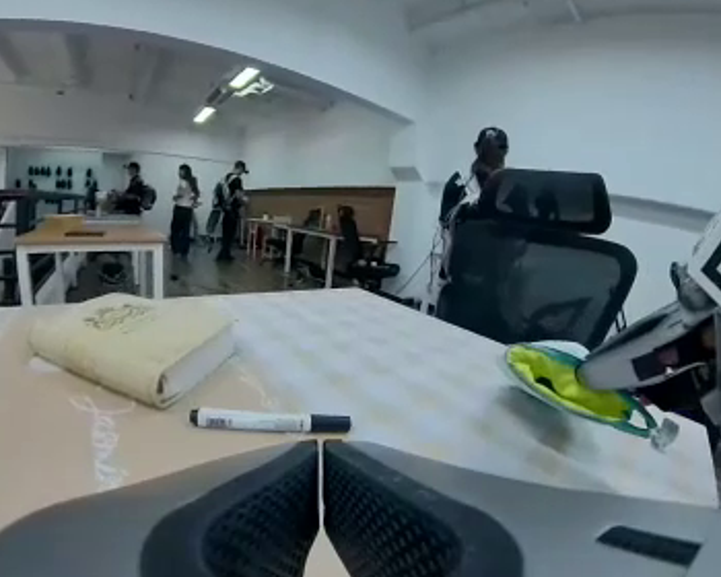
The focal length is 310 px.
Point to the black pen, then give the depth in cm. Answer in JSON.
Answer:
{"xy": [270, 423], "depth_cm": 25.3}

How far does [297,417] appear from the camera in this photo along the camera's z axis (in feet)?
0.867

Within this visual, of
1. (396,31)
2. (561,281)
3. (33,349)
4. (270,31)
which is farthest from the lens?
(396,31)

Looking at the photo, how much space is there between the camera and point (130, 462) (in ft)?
0.576

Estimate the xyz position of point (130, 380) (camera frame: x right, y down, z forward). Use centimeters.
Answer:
(-21.6, 8.9, 24.2)

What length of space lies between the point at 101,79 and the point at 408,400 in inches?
254.59

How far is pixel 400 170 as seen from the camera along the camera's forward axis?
13.423ft

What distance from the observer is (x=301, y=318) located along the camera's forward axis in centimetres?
54.3

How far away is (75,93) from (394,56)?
5.037 m

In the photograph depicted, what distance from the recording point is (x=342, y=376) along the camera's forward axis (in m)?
0.375

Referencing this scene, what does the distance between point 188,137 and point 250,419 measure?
20.387 feet

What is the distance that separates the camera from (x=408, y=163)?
12.990 ft

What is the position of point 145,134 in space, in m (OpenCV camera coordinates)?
(-3.670, -2.733, 4.327)

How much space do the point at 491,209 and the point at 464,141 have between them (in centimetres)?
309.0

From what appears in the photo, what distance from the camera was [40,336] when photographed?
0.261m

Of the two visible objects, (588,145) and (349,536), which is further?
(588,145)

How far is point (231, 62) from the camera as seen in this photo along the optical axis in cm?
238.1

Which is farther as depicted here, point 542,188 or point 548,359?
point 542,188
